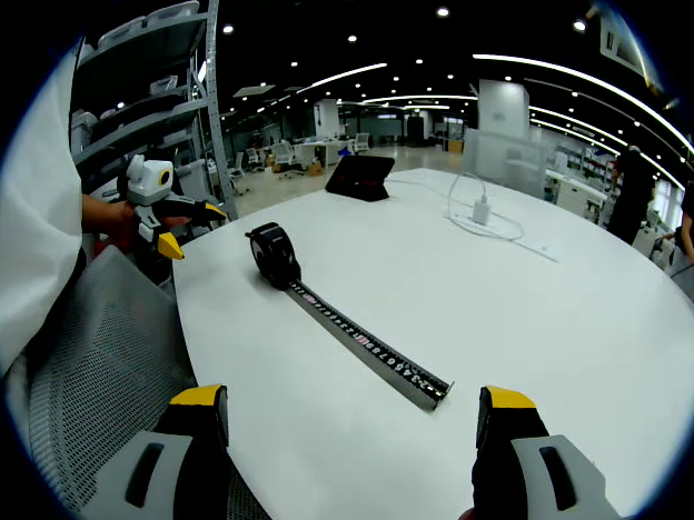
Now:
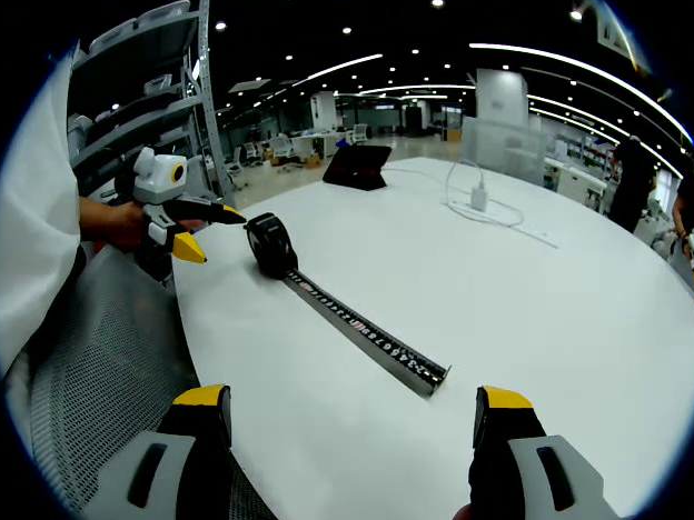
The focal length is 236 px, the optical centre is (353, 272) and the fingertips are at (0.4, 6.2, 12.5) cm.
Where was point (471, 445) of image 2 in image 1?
[474, 447]
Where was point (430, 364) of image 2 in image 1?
[434, 379]
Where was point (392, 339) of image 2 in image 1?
[395, 354]
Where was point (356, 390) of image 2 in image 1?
[359, 403]
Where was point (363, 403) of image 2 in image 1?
[363, 414]
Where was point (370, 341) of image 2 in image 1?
[374, 355]
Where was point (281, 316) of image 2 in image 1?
[282, 325]
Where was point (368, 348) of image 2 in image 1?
[371, 361]
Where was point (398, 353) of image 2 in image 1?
[402, 368]
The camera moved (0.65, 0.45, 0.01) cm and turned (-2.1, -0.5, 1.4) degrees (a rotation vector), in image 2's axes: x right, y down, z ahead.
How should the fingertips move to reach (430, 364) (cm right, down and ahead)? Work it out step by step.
Same point in image 1: (434, 379)
Lens distortion: too large to triangulate
Estimated depth ≈ 18.5 cm
Right of the camera ≈ 6.7 cm
Down from the camera ≈ 7.9 cm
From the fingertips = (right, down, depth) - fingertips = (6.7, 7.9, 18.5) - (0.4, 6.2, 12.5) = (6.3, 1.7, 6.0) cm
Between the fingers? no
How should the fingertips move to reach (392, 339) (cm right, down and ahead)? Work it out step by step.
Same point in image 1: (395, 354)
Lens distortion: small
With the camera's turn undone = (395, 354) rotated by (2.1, 0.5, -1.4) degrees = (398, 343)
Shift in x = 398 - 392 = 6 px, too small to triangulate
Estimated depth ≈ 21.3 cm
Right of the camera ≈ 3.6 cm
Down from the camera ≈ 6.3 cm
From the fingertips = (right, down, depth) - fingertips = (3.6, 6.3, 21.3) - (0.4, 6.2, 12.5) = (3.2, 0.1, 8.8) cm
Between the fingers? no
